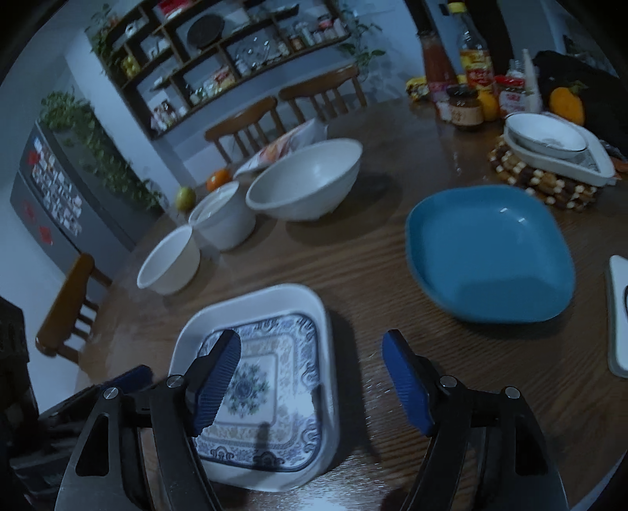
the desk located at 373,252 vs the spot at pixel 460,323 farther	desk located at 373,252
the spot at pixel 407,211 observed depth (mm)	224
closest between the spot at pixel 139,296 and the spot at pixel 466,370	spot at pixel 466,370
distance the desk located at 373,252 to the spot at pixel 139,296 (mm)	411
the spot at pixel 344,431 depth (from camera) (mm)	120
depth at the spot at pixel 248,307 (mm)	195
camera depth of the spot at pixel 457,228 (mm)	177
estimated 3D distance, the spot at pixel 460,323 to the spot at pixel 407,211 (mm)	130
